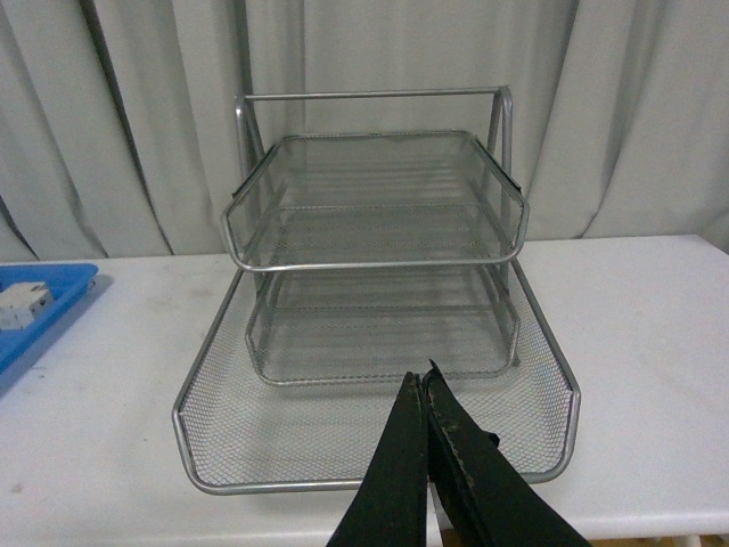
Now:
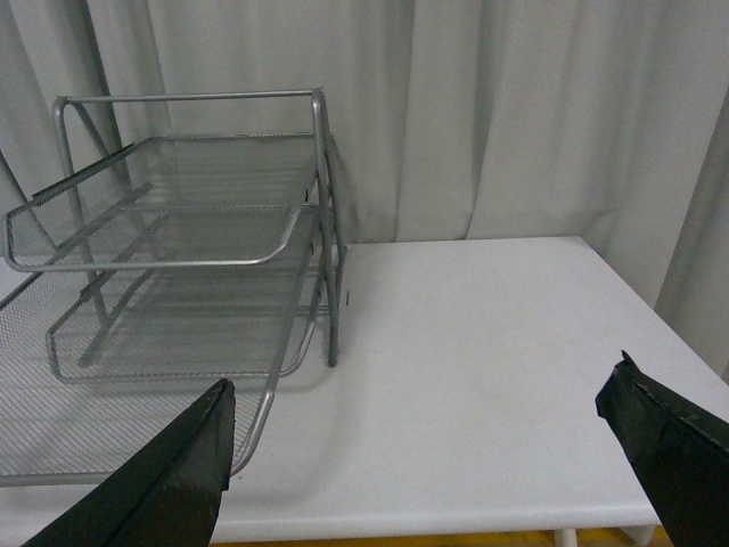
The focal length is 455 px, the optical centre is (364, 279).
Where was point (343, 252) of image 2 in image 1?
hidden
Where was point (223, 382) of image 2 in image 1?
on the gripper
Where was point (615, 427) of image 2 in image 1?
on the gripper
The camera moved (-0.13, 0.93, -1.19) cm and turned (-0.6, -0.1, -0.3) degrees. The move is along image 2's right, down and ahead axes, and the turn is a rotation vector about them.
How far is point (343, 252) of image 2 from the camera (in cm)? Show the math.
In image 1: hidden, so can't triangulate
Estimated depth ≈ 70.1 cm
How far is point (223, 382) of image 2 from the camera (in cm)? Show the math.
In image 1: it moves with the camera, so can't triangulate
Estimated depth ≈ 9.6 cm
